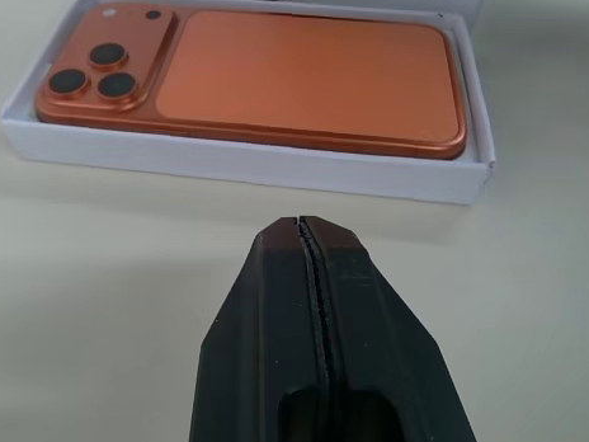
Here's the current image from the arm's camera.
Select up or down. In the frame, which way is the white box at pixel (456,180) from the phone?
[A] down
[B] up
A
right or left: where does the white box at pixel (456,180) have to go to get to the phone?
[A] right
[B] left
B
